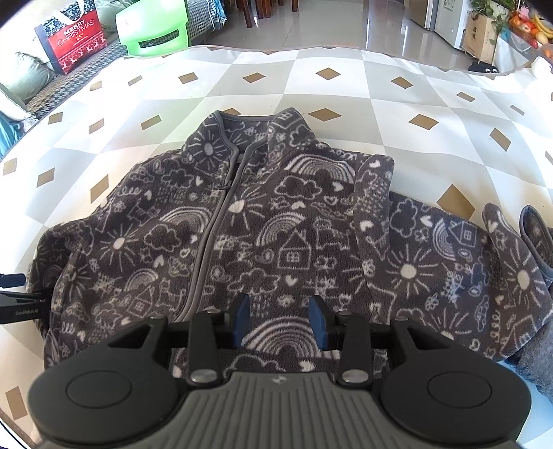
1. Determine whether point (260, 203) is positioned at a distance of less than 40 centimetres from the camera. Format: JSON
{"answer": true}
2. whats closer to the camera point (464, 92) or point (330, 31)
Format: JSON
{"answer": "point (464, 92)"}
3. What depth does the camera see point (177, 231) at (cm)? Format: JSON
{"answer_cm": 26.1}
